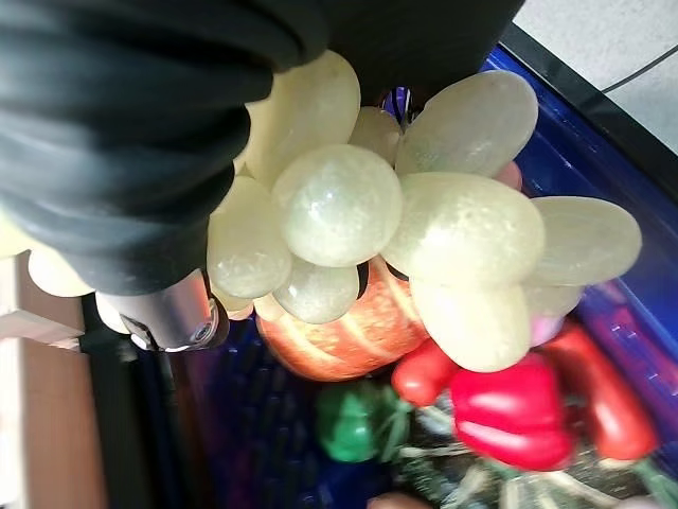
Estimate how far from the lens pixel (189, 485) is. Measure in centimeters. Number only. 21.3
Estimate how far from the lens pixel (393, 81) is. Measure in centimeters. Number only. 8.5
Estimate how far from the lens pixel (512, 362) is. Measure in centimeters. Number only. 9.1
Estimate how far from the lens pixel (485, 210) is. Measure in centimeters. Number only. 7.4
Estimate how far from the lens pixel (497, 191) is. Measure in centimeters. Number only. 7.7
